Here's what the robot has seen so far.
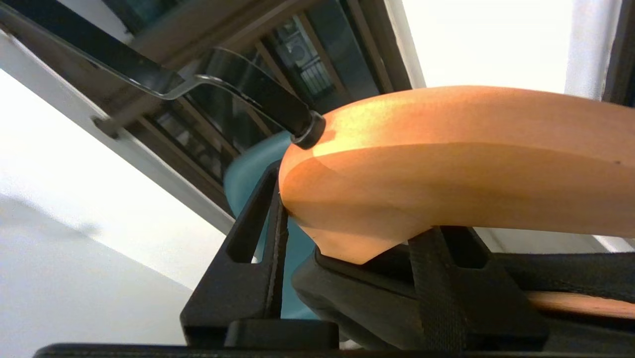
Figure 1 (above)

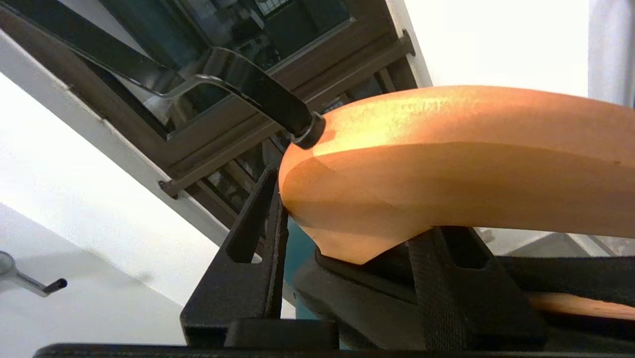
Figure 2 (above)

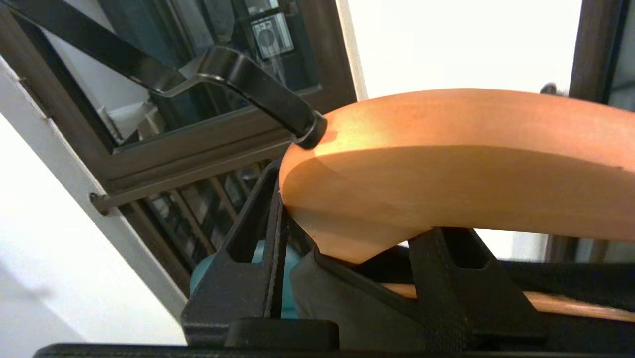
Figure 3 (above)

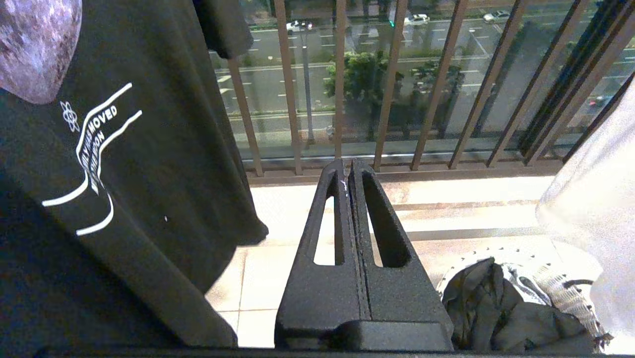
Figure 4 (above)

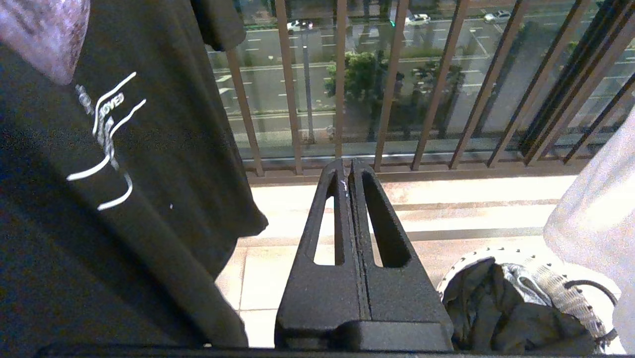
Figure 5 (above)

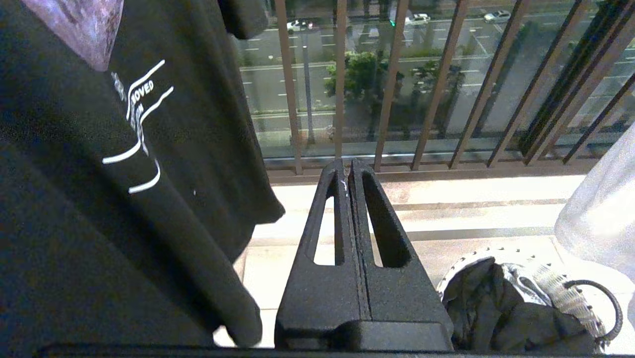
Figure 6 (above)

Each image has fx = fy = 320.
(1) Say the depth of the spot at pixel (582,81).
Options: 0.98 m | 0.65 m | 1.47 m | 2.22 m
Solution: 0.98 m
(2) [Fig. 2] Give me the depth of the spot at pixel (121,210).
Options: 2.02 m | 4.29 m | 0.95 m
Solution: 0.95 m
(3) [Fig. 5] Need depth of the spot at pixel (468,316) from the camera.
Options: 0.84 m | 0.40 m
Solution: 0.84 m
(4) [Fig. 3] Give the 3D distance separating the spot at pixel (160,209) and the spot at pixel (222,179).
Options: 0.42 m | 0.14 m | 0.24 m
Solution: 0.24 m
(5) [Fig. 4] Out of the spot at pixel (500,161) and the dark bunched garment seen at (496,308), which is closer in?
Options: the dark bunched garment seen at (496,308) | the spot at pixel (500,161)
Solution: the dark bunched garment seen at (496,308)
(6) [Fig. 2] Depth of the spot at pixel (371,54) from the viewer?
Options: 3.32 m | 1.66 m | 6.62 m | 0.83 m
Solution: 0.83 m
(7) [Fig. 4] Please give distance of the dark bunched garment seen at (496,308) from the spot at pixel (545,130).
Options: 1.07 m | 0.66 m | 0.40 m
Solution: 0.66 m
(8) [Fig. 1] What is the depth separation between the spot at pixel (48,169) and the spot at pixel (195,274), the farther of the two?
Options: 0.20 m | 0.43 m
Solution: 0.43 m
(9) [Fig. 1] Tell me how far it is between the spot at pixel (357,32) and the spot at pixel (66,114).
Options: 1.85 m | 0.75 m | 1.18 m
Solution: 0.75 m
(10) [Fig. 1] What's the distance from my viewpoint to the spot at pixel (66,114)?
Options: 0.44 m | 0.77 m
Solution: 0.77 m
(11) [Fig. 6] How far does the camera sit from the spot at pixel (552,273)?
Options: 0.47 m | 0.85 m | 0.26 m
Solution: 0.85 m
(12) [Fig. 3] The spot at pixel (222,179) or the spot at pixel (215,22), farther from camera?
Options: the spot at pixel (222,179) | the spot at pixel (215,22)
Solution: the spot at pixel (222,179)
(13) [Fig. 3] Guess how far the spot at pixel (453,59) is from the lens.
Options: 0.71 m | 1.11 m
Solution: 0.71 m
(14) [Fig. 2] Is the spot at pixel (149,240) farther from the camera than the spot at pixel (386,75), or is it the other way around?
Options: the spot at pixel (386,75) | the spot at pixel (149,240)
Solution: the spot at pixel (149,240)
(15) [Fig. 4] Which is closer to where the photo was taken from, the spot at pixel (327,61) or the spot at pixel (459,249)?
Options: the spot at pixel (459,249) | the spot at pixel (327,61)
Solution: the spot at pixel (327,61)
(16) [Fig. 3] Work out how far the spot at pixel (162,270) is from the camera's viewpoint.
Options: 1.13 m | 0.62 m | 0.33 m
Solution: 1.13 m
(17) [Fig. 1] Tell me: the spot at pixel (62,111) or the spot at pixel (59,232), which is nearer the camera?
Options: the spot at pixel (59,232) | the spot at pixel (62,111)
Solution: the spot at pixel (62,111)
